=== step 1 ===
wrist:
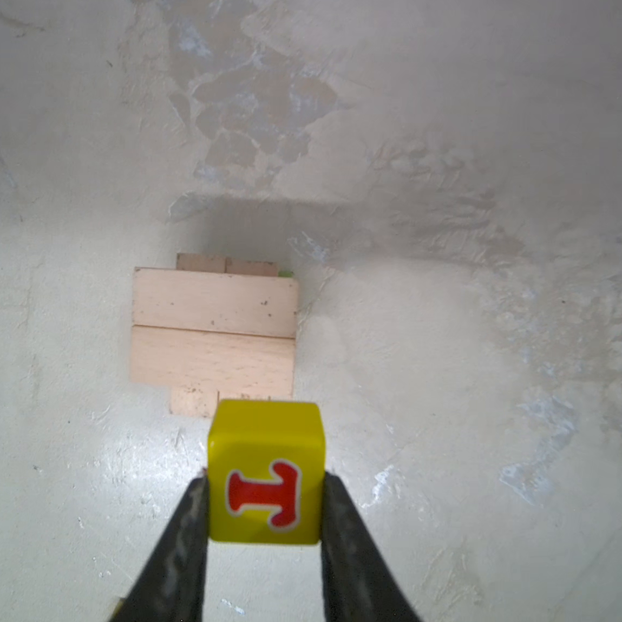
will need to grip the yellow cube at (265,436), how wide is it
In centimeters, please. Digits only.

2.8

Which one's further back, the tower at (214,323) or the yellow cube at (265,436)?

tower

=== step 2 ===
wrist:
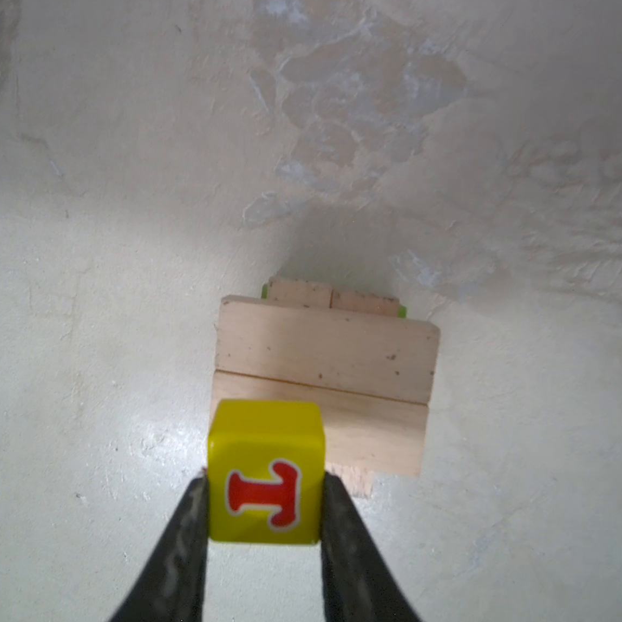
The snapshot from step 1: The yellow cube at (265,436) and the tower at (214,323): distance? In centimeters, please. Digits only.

7.9

